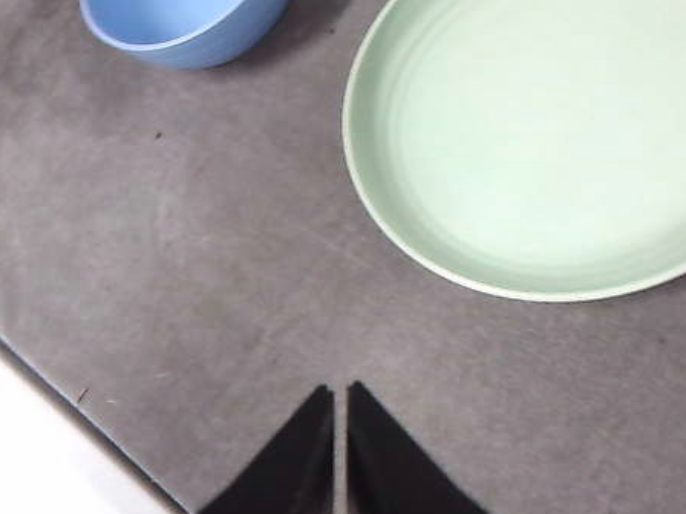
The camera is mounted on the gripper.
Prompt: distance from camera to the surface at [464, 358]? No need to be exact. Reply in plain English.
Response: 31 centimeters, roughly.

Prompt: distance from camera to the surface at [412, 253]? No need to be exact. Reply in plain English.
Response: 31 centimeters, roughly.

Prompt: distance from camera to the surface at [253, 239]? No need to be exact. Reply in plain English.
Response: 37 centimeters, roughly.

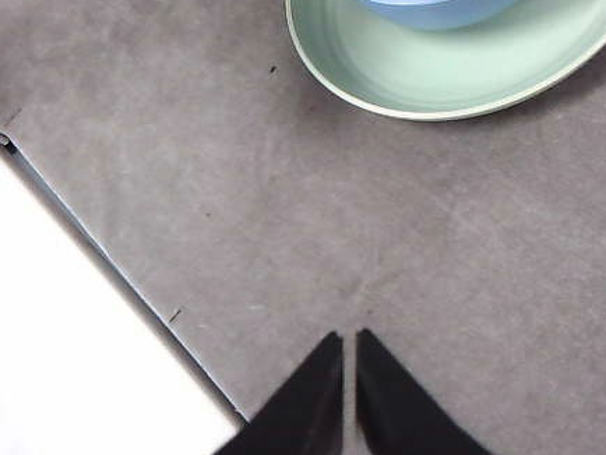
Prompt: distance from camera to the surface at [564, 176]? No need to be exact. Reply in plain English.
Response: 29 centimeters, roughly.

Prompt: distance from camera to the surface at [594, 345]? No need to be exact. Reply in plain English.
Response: 26 centimeters, roughly.

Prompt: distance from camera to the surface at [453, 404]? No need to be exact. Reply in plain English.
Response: 28 centimeters, roughly.

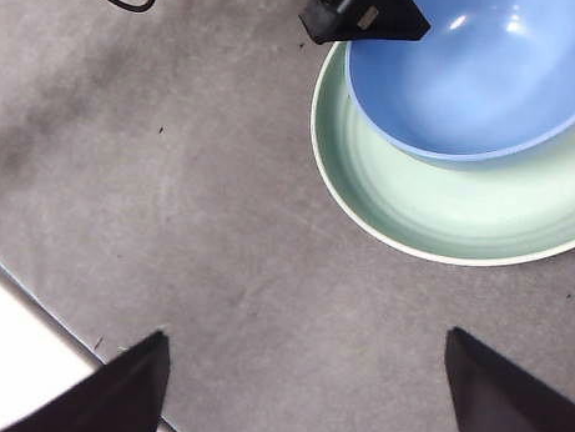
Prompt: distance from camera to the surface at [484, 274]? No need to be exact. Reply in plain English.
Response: 30 centimeters, roughly.

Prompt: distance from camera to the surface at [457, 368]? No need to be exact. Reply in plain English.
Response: 11 centimeters, roughly.

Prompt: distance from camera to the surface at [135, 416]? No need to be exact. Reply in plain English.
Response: 10 centimeters, roughly.

